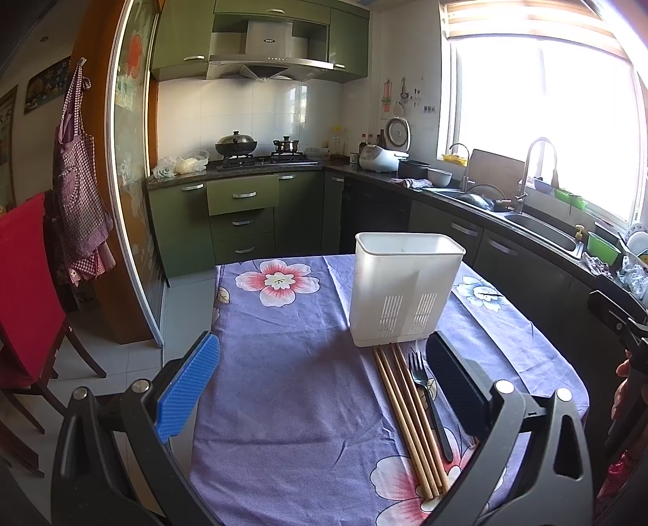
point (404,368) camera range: 310 mm.
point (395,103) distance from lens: 1620 mm.
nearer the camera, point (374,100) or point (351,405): Point (351,405).
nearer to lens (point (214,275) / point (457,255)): Point (457,255).
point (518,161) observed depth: 968 mm.
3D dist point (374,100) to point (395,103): 231 mm.
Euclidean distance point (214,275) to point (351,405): 1725 mm.
